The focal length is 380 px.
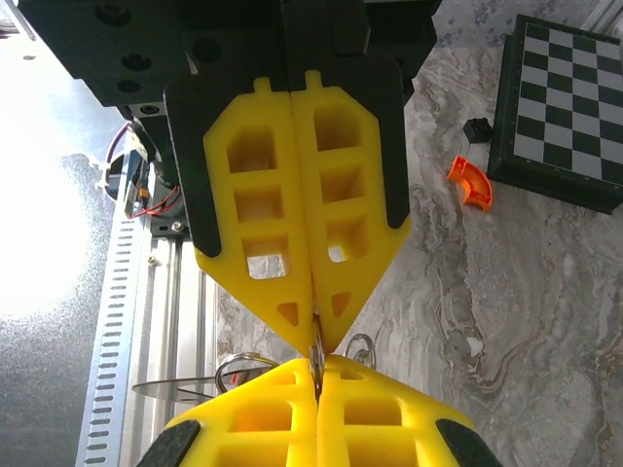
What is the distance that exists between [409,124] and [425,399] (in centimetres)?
57.2

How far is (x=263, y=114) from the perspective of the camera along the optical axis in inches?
3.20

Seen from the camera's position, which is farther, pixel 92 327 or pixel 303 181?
pixel 92 327

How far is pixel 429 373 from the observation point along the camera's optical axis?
16.38 inches

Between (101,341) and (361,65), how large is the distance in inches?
17.19

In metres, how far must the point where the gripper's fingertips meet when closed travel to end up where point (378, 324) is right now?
0.360

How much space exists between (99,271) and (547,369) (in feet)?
1.741

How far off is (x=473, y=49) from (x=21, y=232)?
77.0 centimetres

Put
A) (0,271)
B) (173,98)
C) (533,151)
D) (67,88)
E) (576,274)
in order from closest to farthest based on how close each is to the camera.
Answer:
(173,98), (0,271), (576,274), (533,151), (67,88)

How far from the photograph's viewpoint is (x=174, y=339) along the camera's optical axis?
418 mm

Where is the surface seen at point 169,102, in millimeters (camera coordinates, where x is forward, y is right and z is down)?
(78, -30, -27)

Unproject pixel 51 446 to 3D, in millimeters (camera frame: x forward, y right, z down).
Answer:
(363, -252, 205)

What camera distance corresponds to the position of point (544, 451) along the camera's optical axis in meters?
0.386

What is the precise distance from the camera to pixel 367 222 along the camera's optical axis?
0.289 feet

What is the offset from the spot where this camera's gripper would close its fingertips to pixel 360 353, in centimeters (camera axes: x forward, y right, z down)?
(32.5, 5.2, 9.6)

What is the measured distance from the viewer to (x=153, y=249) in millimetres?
467

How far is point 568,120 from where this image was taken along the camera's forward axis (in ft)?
1.836

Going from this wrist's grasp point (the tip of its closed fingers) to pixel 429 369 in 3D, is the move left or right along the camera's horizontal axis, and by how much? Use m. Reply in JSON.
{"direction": "right", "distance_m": 0.128}

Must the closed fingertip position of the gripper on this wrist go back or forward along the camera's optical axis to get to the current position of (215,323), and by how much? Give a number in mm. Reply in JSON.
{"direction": "forward", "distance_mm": 335}

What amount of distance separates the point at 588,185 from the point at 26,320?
2.335 ft

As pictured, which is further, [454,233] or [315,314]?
[454,233]

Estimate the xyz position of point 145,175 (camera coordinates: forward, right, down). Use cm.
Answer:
(51.6, -22.8, -7.9)

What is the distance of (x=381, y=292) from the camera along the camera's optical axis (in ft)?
1.500

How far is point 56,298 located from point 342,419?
475mm

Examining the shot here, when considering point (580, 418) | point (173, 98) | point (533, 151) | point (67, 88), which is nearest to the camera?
point (173, 98)

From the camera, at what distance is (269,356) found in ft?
1.359
